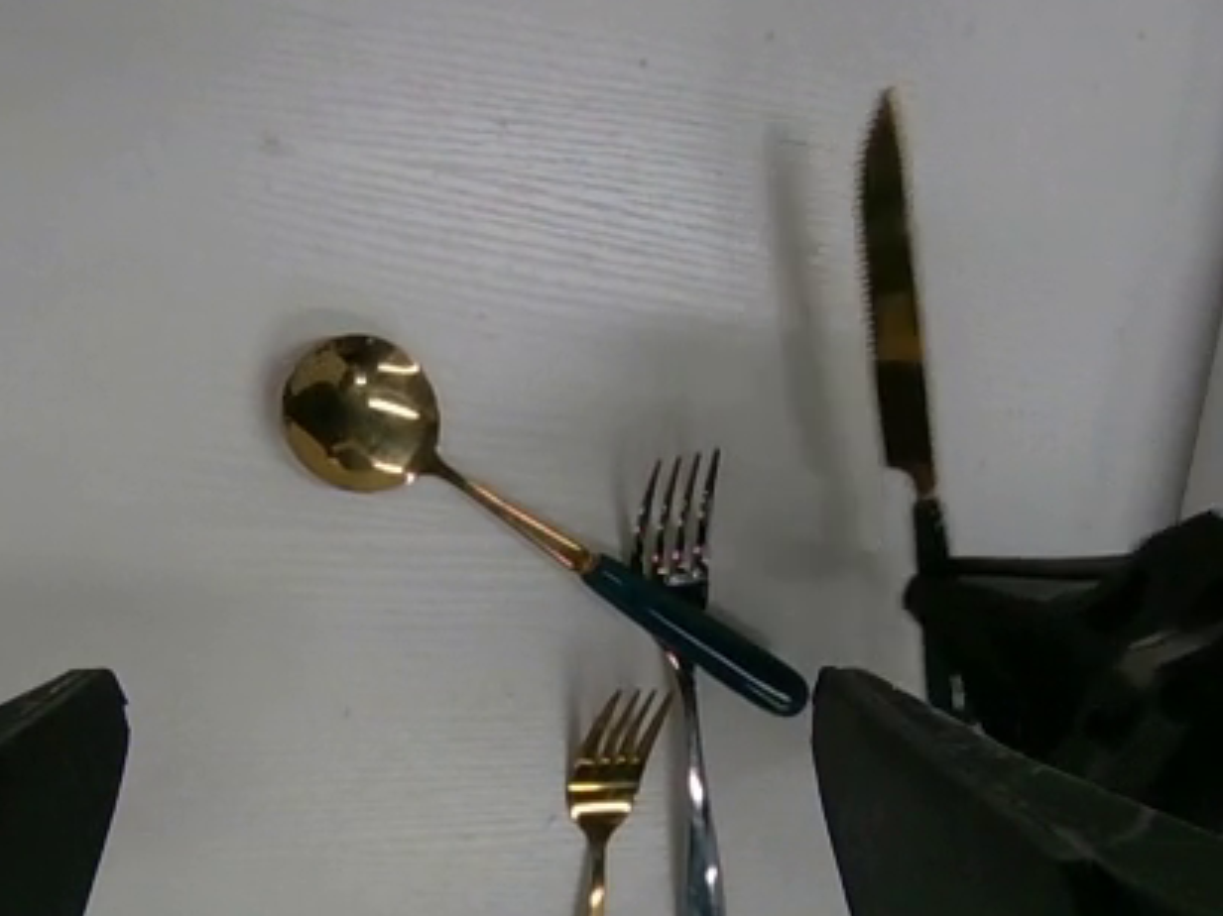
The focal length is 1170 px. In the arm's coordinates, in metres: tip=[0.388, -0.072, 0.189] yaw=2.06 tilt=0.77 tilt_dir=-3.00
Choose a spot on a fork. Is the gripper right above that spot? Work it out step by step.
Fork: pixel (605, 771)
Where the gripper would land: (282, 519)
Error right in the image: about 0.095 m
Error up in the image: about -0.083 m
Image right, in the arm's axes = (cos(yaw), sin(yaw)) = (cos(2.06), sin(2.06)) = (-0.470, 0.883)
Image up, in the arm's axes = (-sin(yaw), cos(yaw)) = (-0.883, -0.470)
Move = error right * image right + error up * image up = 0.095 * (-0.470, 0.883) + (-0.083) * (-0.883, -0.470) = (0.029, 0.123) m
Goal = tip + move = (0.388, -0.072) + (0.029, 0.123) = (0.417, 0.051) m
Distance to move = sqrt(0.029^2 + 0.123^2) = 0.126 m
Lined up (within 0.02 m)? 0.126 >= 0.02, so no
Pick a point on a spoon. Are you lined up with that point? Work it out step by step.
Spoon: pixel (361, 402)
Where the gripper would land: (282, 519)
Error right in the image: about 0.020 m
Error up in the image: about 0.030 m
Image right, in the arm's axes = (cos(yaw), sin(yaw)) = (cos(2.06), sin(2.06)) = (-0.470, 0.883)
Image up, in the arm's axes = (-sin(yaw), cos(yaw)) = (-0.883, -0.470)
Move = error right * image right + error up * image up = 0.020 * (-0.470, 0.883) + 0.030 * (-0.883, -0.470) = (-0.036, 0.004) m
Goal = tip + move = (0.388, -0.072) + (-0.036, 0.004) = (0.352, -0.068) m
Distance to move = sqrt((-0.036)^2 + 0.004^2) = 0.036 m
Lined up (within 0.02 m)? 0.036 >= 0.02, so no
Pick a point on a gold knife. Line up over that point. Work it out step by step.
Gold knife: pixel (897, 340)
Where the gripper would land: (282, 519)
Error right in the image: about 0.167 m
Error up in the image: about 0.046 m
Image right, in the arm's axes = (cos(yaw), sin(yaw)) = (cos(2.06), sin(2.06)) = (-0.470, 0.883)
Image up, in the arm's axes = (-sin(yaw), cos(yaw)) = (-0.883, -0.470)
Move = error right * image right + error up * image up = 0.167 * (-0.470, 0.883) + 0.046 * (-0.883, -0.470) = (-0.119, 0.126) m
Goal = tip + move = (0.388, -0.072) + (-0.119, 0.126) = (0.269, 0.054) m
Distance to move = sqrt((-0.119)^2 + 0.126^2) = 0.173 m
Already lined up (within 0.02 m)? 0.173 >= 0.02, so no
